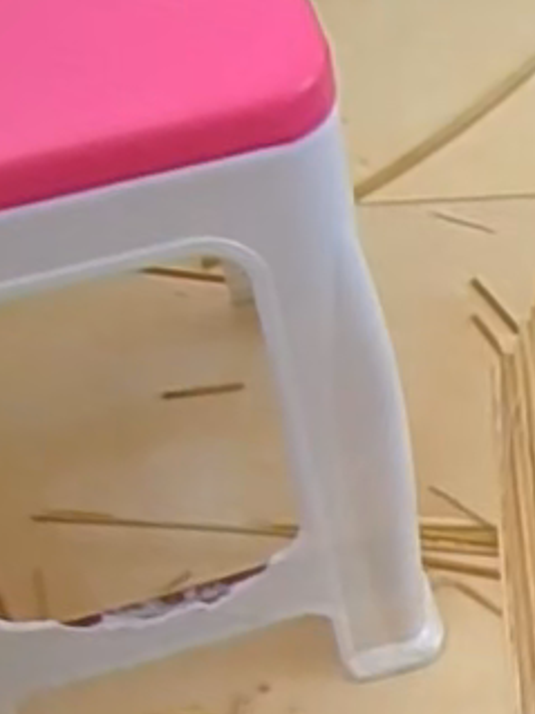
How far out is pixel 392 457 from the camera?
68.5cm

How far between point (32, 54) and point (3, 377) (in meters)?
0.36

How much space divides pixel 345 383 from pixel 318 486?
0.07m

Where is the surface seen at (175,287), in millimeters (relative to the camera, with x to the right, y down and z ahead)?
(-72, -53, 1021)

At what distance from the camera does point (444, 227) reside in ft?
3.50

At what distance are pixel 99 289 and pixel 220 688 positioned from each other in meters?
0.33

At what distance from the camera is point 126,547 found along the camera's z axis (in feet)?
3.01

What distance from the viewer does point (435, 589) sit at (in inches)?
33.74

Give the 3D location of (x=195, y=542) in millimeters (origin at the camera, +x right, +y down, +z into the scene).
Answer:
(-52, 136, 922)

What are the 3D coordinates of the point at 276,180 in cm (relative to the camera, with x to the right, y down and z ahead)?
(0.4, -7.3, 55.0)

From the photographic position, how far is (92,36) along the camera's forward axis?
2.081 ft

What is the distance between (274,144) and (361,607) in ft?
1.12

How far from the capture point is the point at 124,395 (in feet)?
3.31

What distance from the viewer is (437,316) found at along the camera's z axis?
1081 millimetres

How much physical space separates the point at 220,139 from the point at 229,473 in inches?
16.83

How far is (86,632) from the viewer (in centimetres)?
71.2

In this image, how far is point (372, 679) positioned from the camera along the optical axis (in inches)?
32.19

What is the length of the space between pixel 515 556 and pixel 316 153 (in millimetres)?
189
